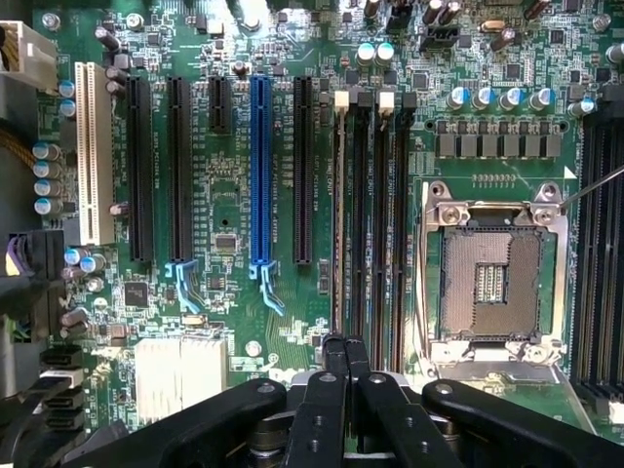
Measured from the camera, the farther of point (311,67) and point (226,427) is point (311,67).
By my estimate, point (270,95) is 7.3 in from the camera.
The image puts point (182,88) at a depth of 7.2 in.
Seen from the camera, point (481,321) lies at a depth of 7.6 in.
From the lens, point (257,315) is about 7.8 in away.
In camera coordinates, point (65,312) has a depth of 7.8 in.
